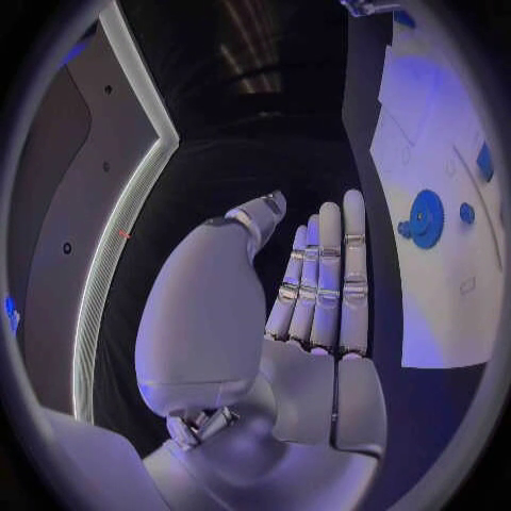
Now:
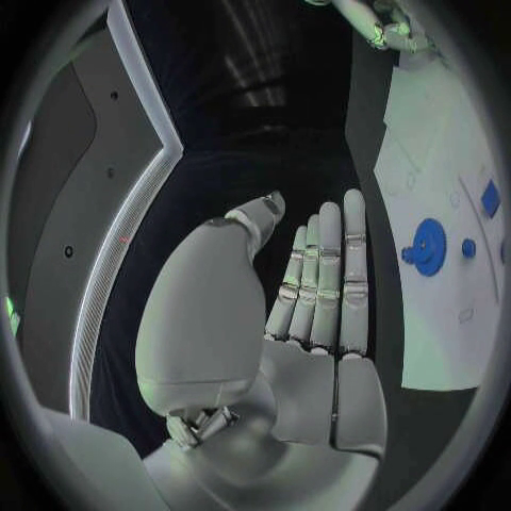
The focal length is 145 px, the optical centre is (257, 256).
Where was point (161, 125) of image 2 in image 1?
[156, 115]
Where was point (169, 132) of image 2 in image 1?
[165, 122]
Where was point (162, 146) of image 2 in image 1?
[157, 137]
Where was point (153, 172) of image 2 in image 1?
[150, 164]
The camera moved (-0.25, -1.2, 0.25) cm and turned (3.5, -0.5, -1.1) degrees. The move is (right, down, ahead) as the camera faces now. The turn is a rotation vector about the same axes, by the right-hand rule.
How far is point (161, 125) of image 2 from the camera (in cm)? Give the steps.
In image 1: (156, 115)
Lens distortion: too large to triangulate
Depth by eye ≈ 112.0 cm
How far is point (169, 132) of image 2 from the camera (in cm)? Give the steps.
In image 1: (165, 122)
Lens distortion: too large to triangulate
Depth by eye ≈ 120.5 cm
